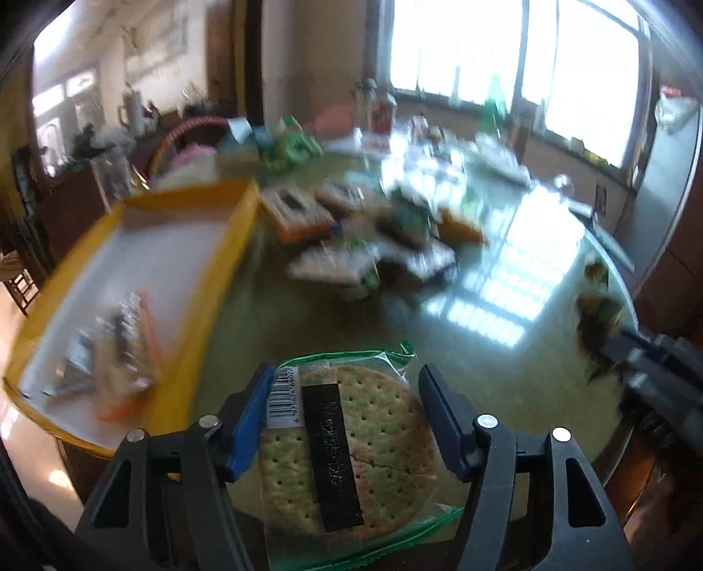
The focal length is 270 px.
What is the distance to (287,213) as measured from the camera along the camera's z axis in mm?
277

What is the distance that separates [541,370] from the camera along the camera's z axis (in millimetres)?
206

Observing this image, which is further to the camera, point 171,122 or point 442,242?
point 171,122

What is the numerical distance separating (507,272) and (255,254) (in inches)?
12.19

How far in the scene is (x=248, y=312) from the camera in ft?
0.787

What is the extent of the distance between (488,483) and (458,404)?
0.115ft

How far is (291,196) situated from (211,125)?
141.2cm

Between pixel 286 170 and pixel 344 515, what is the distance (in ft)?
1.593

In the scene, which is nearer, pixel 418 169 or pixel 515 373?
pixel 515 373

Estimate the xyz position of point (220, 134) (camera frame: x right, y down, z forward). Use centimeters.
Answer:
(-75.8, -96.3, 126.2)

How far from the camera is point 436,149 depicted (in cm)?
63.4

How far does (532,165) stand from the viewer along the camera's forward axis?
1144mm

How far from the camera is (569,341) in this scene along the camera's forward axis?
0.227m

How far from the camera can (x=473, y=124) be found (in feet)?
3.896

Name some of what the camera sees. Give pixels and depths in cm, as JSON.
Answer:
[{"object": "snack pack", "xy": [118, 347], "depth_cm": 14.0}, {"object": "yellow tray", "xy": [228, 246], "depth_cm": 21.0}]

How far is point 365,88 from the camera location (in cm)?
65.2

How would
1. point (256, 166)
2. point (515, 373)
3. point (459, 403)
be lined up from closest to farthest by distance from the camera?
1. point (459, 403)
2. point (515, 373)
3. point (256, 166)

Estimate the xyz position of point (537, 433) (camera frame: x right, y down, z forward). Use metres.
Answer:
(0.157, 0.114, 0.163)
